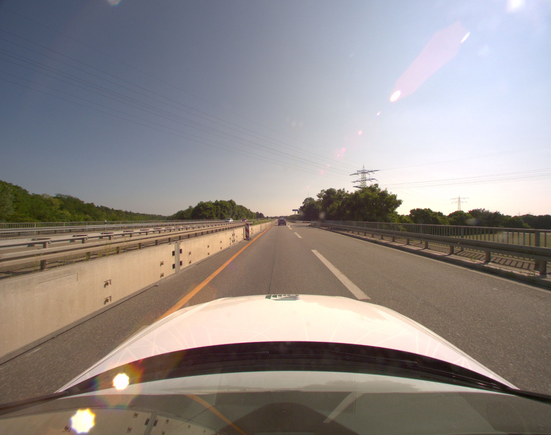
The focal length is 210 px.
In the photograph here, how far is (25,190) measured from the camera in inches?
2580

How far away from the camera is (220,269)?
614 cm

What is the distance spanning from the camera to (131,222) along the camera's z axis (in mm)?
30808

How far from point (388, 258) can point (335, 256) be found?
1810 millimetres

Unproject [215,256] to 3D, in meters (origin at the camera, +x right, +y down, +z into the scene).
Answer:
(-2.55, 1.60, 8.22)

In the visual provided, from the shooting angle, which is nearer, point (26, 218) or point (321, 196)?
point (321, 196)

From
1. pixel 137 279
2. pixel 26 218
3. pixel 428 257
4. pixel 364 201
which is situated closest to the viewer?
pixel 137 279

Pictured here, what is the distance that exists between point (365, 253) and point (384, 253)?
2.45ft

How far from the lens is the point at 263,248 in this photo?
1032cm

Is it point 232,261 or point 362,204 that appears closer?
point 232,261

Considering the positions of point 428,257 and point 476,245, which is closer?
point 476,245

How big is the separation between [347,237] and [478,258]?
8837 mm

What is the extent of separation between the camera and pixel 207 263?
7.13 meters

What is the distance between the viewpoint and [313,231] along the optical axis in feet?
72.9

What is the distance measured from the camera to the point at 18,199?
5858 centimetres

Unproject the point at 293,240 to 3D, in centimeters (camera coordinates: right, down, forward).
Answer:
(95, 161, 1363)

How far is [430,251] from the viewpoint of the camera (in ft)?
27.5

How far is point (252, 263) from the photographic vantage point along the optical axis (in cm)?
695

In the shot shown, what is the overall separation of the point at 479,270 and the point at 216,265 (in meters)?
7.64

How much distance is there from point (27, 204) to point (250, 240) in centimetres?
8608

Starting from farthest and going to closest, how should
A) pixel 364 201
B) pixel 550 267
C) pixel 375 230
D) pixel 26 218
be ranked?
pixel 26 218, pixel 364 201, pixel 375 230, pixel 550 267

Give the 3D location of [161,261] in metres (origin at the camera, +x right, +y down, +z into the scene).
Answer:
(-2.84, 1.08, 4.95)

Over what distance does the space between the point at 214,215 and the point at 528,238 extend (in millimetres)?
73187
